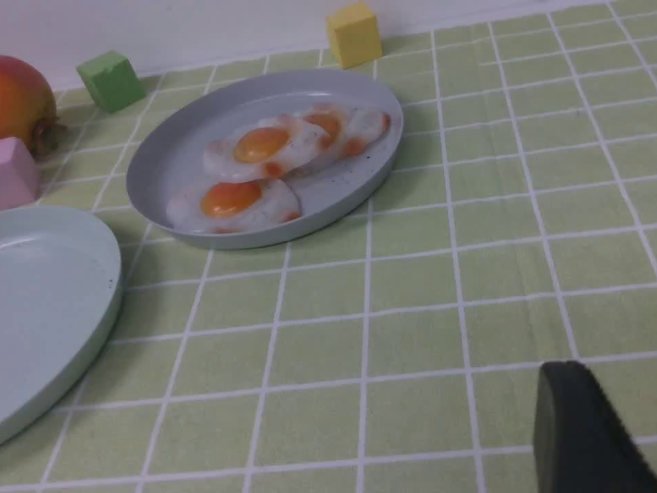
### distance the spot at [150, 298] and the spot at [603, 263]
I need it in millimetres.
243 mm

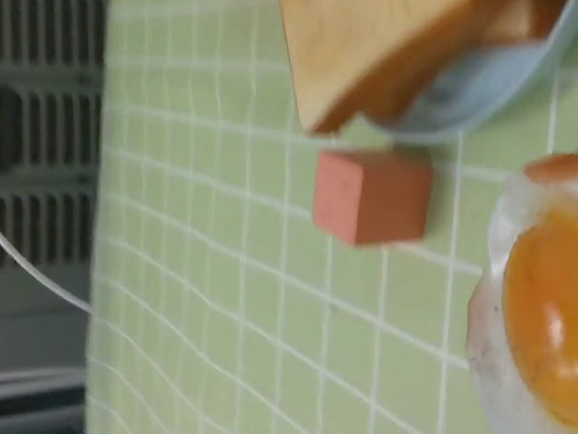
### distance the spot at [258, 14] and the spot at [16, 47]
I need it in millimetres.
503 mm

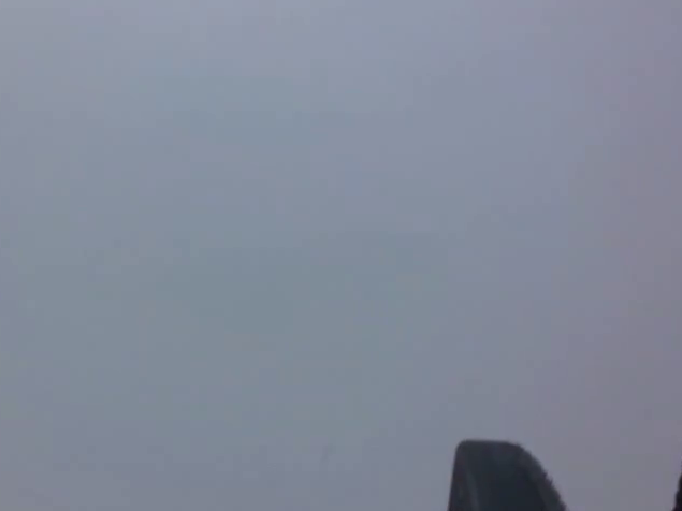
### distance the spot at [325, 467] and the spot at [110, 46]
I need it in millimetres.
191 mm

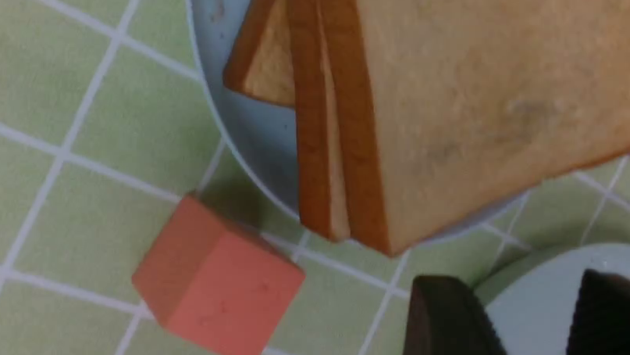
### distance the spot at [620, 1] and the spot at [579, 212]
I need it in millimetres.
147 mm

